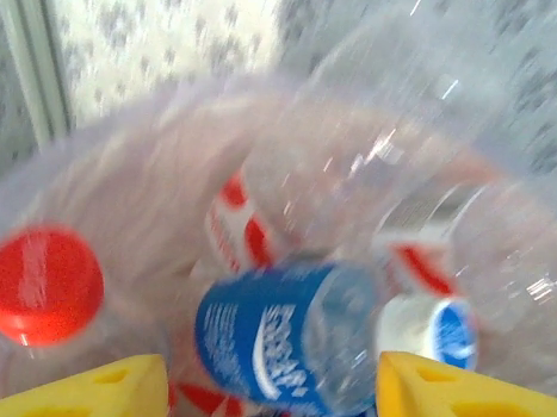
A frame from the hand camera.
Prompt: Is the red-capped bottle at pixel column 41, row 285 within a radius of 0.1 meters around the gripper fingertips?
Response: Yes

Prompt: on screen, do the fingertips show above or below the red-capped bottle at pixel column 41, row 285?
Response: Below

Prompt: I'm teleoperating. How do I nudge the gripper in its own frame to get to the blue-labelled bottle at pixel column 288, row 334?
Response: Right: 0.007 meters, down: 0.045 meters and forward: 0.065 meters

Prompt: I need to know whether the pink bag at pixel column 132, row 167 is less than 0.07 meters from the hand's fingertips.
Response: No

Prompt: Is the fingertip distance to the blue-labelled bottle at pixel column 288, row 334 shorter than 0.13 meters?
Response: Yes

